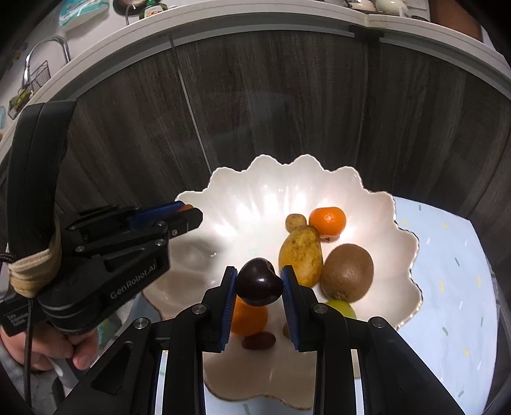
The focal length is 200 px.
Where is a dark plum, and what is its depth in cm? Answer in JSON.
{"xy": [258, 284], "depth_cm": 10.5}
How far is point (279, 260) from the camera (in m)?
0.211
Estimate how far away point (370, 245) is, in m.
0.207
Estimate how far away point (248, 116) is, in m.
0.360
